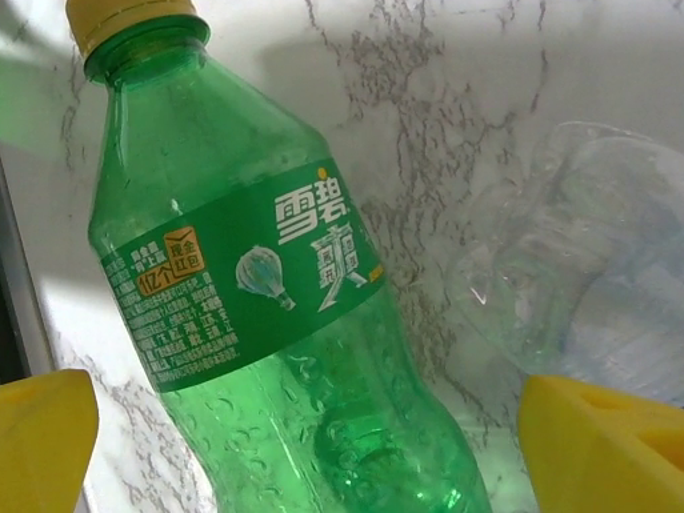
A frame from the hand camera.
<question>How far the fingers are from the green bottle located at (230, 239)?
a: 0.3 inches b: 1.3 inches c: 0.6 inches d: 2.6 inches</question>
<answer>b</answer>
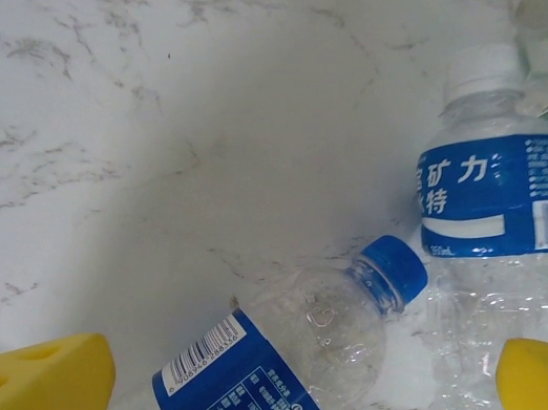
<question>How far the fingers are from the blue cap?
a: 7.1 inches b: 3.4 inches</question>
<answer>b</answer>
